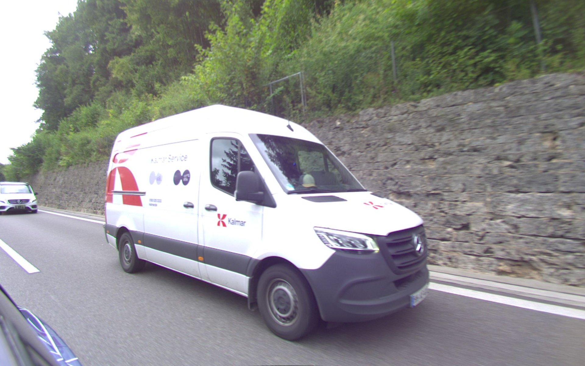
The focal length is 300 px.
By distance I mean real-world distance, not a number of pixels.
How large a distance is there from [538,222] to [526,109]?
177 cm

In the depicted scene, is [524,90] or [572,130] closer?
[572,130]

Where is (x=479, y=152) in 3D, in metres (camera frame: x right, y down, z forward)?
(3.30, -0.50, 5.25)

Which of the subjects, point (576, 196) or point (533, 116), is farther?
point (533, 116)

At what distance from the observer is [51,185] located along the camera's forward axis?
84.5 feet

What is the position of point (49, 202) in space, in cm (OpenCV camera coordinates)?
(-1906, 164, 2432)

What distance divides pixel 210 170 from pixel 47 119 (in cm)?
6628

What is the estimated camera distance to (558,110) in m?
4.66

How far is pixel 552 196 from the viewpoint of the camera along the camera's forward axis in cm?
451

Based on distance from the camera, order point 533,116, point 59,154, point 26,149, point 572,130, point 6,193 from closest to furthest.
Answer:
point 572,130 < point 533,116 < point 6,193 < point 59,154 < point 26,149

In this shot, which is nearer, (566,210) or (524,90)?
(566,210)

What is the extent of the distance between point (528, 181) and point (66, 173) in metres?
27.9

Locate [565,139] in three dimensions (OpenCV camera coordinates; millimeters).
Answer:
(4169, -617, 4566)

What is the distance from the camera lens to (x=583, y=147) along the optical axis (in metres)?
4.37

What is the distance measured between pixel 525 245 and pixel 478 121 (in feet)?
7.05

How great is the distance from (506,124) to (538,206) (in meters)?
1.39

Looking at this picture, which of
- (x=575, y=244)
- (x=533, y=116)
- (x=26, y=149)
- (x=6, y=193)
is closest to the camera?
(x=575, y=244)

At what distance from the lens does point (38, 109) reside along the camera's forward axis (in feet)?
211

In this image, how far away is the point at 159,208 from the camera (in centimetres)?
443

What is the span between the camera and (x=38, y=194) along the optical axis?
2865cm

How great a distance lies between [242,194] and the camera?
418 centimetres

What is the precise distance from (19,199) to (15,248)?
16.1m

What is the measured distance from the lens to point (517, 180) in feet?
15.7
